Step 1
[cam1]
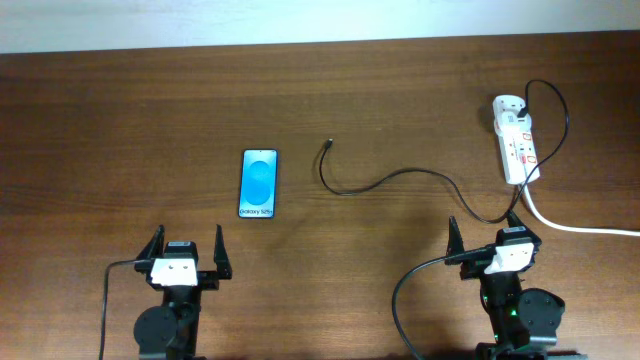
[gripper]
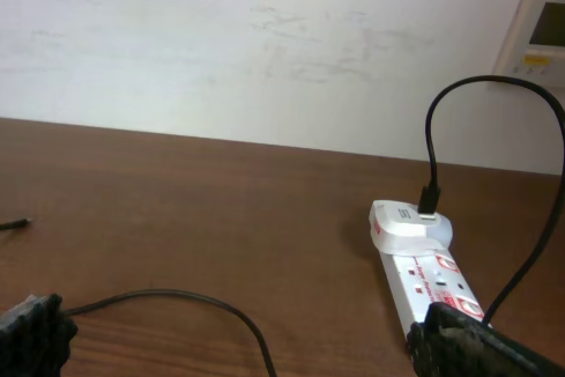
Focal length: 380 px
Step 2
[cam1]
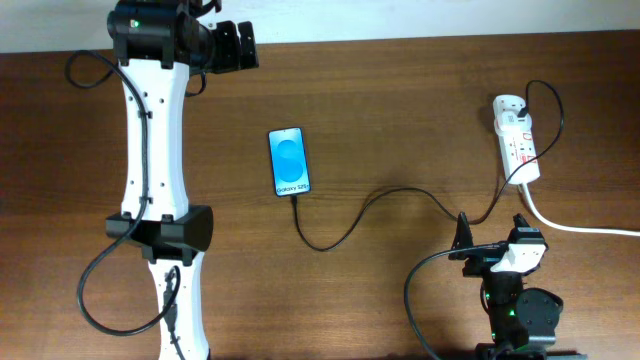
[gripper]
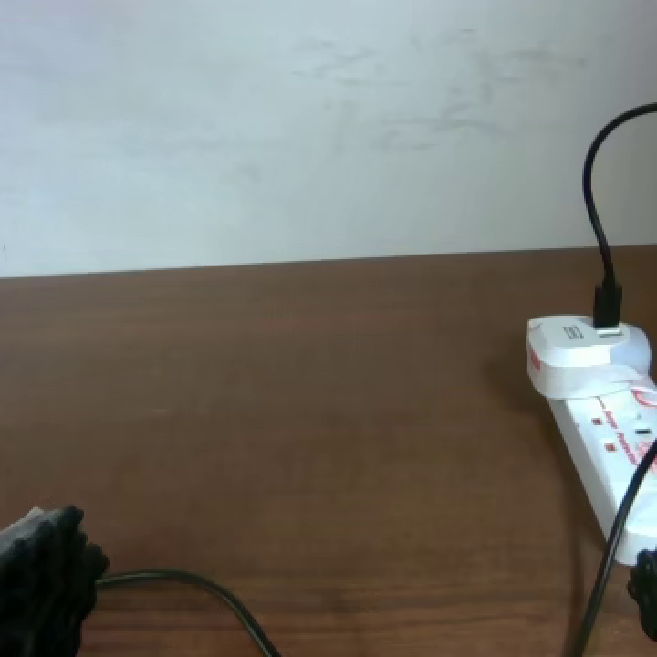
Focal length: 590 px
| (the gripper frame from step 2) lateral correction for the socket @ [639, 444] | right |
